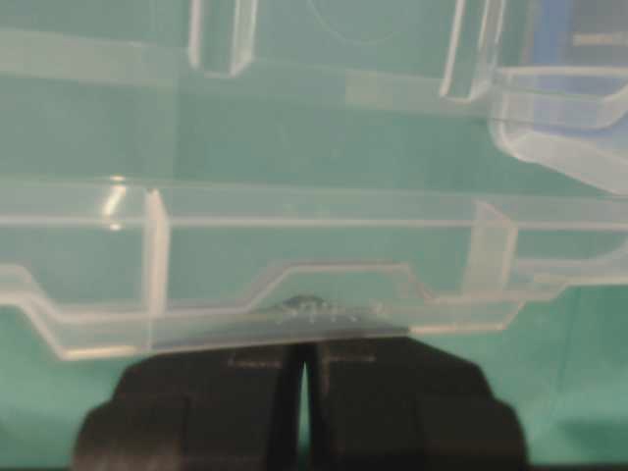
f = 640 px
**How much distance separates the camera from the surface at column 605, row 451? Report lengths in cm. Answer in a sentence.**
The surface at column 605, row 451 is at a depth of 41.0 centimetres.

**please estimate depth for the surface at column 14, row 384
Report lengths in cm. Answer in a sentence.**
In this image, the depth of the surface at column 14, row 384 is roughly 35.6 centimetres.

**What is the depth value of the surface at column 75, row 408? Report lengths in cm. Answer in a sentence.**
The distance between the lens and the surface at column 75, row 408 is 36.6 centimetres.

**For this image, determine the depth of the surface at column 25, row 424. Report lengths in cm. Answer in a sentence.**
Seen from the camera, the surface at column 25, row 424 lies at a depth of 36.3 centimetres.

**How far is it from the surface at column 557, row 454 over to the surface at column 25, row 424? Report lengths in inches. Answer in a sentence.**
Between the surface at column 557, row 454 and the surface at column 25, row 424, the distance is 12.8 inches.

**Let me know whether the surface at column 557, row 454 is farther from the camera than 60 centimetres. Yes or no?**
No

